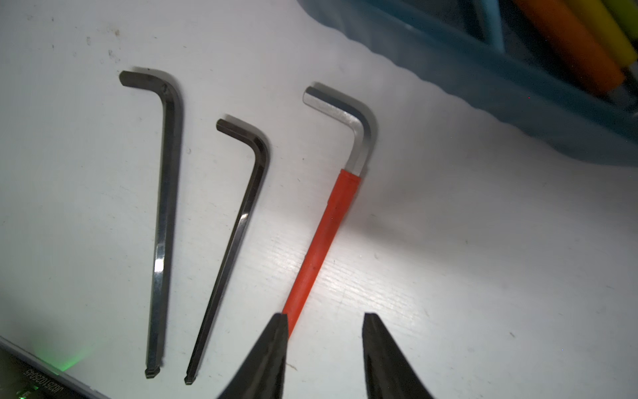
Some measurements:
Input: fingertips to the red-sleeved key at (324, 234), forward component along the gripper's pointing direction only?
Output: 5.9 centimetres
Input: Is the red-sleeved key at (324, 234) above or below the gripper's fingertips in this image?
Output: above
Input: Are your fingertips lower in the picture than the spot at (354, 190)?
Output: yes
